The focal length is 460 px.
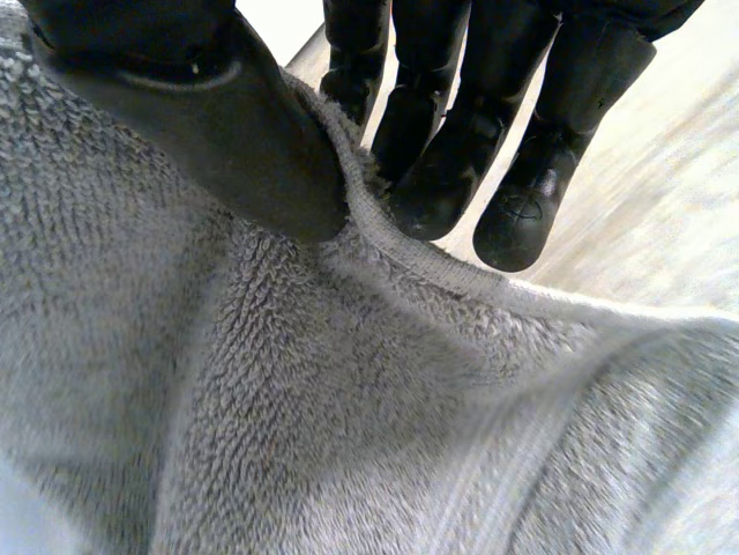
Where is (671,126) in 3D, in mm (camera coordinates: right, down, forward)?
(374, -180, 550)

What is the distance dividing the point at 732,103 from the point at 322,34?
618mm

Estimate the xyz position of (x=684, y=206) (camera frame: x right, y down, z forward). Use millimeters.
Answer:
(374, -79, 529)

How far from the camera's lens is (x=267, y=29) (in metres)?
0.84

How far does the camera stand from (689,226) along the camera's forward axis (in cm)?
52.3

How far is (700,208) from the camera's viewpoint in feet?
1.71

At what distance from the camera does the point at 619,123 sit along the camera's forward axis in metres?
0.57

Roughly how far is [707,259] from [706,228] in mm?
37

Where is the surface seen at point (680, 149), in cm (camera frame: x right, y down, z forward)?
(37.9, -14.9, 54.1)

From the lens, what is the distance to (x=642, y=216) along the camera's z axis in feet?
1.79

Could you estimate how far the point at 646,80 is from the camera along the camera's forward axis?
57.1 cm

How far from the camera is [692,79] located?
54.9cm

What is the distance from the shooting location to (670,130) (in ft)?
1.80

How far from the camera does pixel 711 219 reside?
515 mm

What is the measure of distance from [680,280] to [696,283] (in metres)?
0.02
